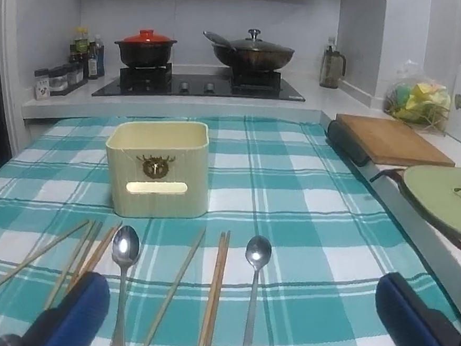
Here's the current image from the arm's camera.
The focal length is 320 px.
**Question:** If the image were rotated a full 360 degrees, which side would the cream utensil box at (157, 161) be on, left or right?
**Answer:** Left

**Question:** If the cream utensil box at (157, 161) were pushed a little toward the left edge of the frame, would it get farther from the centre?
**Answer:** Yes

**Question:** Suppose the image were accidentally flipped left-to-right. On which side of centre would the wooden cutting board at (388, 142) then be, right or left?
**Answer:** Left

